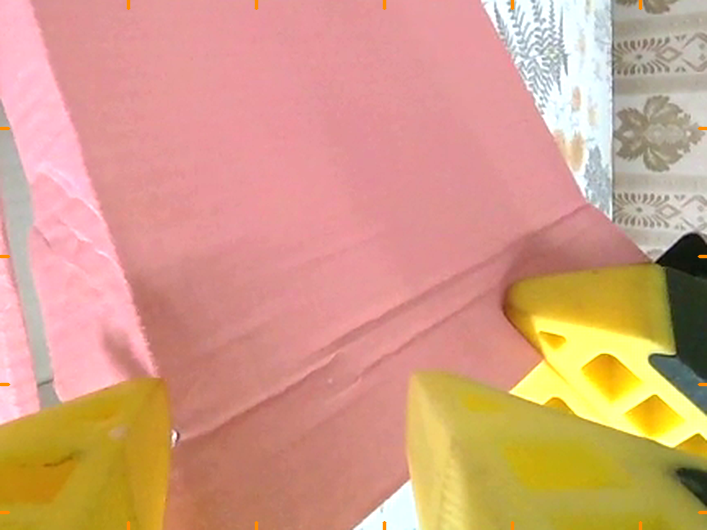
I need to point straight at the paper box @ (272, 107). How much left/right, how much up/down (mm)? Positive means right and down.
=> (-3, -22)
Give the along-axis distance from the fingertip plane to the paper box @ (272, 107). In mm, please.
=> 68
